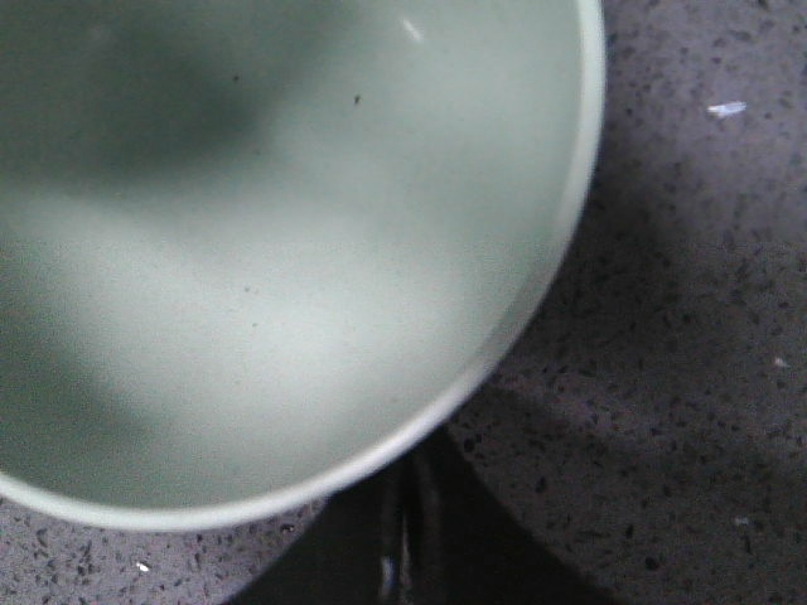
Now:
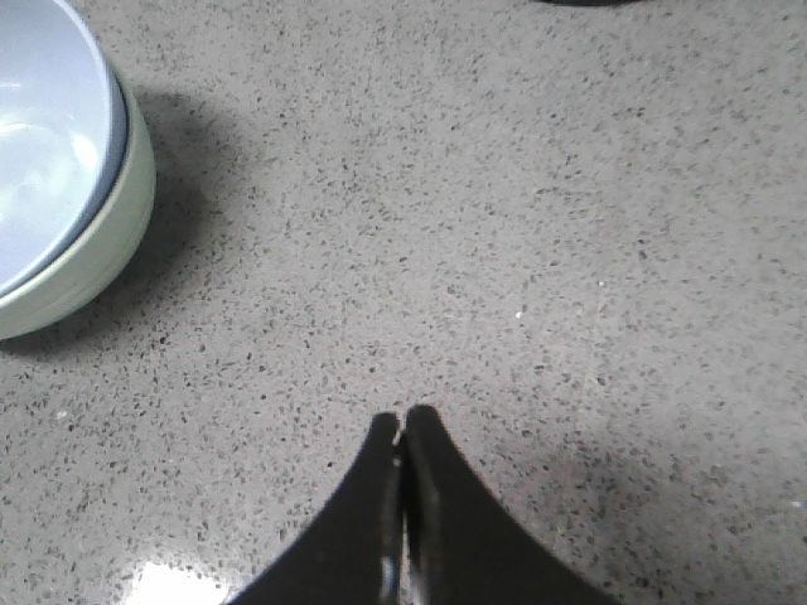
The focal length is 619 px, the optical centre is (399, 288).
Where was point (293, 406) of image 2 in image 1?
out of view
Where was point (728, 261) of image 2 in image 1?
out of view
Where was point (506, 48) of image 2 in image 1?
out of view
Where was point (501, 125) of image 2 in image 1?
out of view
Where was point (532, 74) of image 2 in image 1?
out of view
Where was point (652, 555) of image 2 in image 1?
out of view
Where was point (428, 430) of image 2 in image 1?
on the gripper
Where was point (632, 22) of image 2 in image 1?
out of view
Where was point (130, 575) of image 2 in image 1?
out of view
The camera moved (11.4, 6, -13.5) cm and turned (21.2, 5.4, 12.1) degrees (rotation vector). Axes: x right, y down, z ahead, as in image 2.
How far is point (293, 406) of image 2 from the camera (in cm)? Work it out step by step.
In image 1: out of view, so can't triangulate
Depth ≈ 23.5 cm
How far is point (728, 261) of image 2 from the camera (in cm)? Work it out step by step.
In image 1: out of view, so can't triangulate
Depth ≈ 23.8 cm
